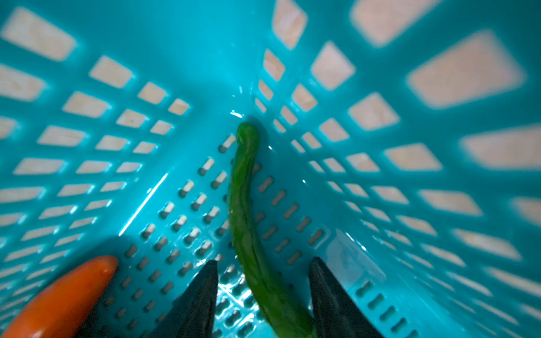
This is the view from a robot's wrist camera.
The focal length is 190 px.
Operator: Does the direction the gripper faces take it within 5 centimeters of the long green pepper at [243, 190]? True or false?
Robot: True.
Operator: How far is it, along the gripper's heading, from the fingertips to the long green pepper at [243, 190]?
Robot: Estimated 0.008 meters.
